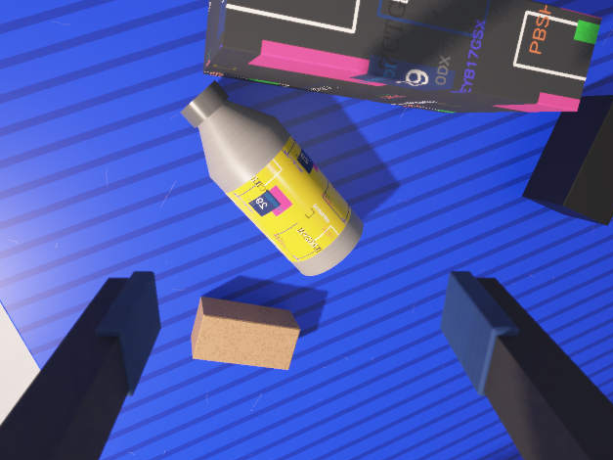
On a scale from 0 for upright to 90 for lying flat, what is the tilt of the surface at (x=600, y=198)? 90 degrees
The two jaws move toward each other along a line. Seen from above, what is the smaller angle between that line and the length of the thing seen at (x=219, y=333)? 15 degrees
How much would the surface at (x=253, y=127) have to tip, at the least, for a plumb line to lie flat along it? 49 degrees
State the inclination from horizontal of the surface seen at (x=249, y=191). 35 degrees
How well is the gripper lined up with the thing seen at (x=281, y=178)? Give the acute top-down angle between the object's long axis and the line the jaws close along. 49 degrees
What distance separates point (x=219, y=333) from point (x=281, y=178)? 122 mm
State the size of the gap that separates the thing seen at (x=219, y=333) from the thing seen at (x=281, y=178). 42 mm
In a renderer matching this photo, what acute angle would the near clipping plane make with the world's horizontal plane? 22 degrees
